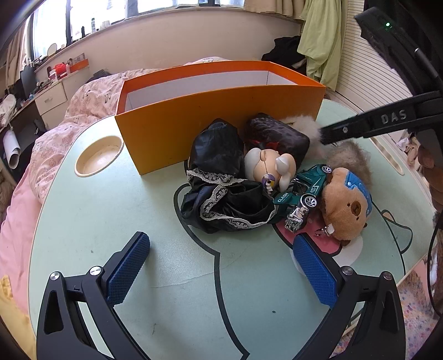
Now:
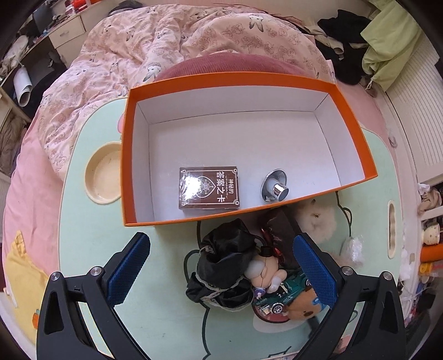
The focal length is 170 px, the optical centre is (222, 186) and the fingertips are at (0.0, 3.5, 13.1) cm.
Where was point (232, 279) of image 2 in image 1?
[229, 165]
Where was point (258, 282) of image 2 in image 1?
[262, 170]
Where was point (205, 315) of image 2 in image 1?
[215, 267]
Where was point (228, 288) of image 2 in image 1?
[233, 183]
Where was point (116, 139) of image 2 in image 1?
[107, 134]
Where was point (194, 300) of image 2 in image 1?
[193, 215]
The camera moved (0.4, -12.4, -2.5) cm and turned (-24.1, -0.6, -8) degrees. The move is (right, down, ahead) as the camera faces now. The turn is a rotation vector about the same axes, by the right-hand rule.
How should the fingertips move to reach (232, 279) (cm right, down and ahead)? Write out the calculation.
Same point in image 1: (229, 165)
Lens distortion: noticeable, but triangulation still works here
Corrected for the turn = (229, 165) rotated by (24.1, 0.6, 8) degrees = (241, 85)
Parallax in y = 85 - 279 = -194 px
Pixels from centre = 85 - 186 = -101 px
Depth = (focal length * move down - pixels from centre * move ahead) / parallax = (170 * (-12.4) - (-101) * (-2.5)) / (-194) = (-2108 - 252.5) / (-194) = -2360.5 / (-194) = 12.2 cm
Right of the camera: about 0.8 cm
Down from the camera: about 7.5 cm
From the fingertips = (right, down, depth) - fingertips = (0.8, 7.5, 12.2) - (0.0, 3.5, 13.1) = (0.8, 4.0, -0.9) cm
Between the fingers? no
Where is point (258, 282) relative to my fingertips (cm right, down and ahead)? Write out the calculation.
Same point in image 1: (262, 170)
Lens distortion: too large to triangulate
Depth by eye: about 12.8 cm
Right of the camera: about 3.1 cm
Down from the camera: about 8.4 cm
From the fingertips = (right, down, depth) - fingertips = (3.1, 8.4, 12.8) - (0.0, 3.5, 13.1) = (3.1, 4.9, -0.3) cm
Between the fingers? no
